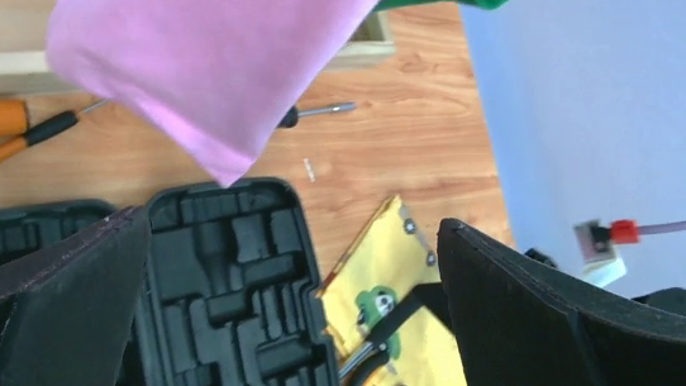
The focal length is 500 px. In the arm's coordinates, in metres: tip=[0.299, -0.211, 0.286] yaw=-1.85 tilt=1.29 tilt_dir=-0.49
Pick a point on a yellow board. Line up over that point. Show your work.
Yellow board: at (391, 258)
Going straight down, the gripper lands at: (67, 285)
Error right in the image ≈ 0.337 m
Error up in the image ≈ 0.057 m
Image right, in the arm's axes = (cos(yaw), sin(yaw)) = (cos(-1.85), sin(-1.85)) = (-0.276, -0.961)
Image up, in the arm's axes = (-sin(yaw), cos(yaw)) = (0.961, -0.276)
Move = error right * image right + error up * image up = 0.337 * (-0.276, -0.961) + 0.057 * (0.961, -0.276) = (-0.038, -0.340) m
Target = tip + move = (0.299, -0.211) + (-0.038, -0.340) = (0.261, -0.551) m
Length of the move = sqrt((-0.038)^2 + (-0.340)^2) = 0.342 m
Lined up to begin with (within 0.02 m)? 0.342 >= 0.02, so no
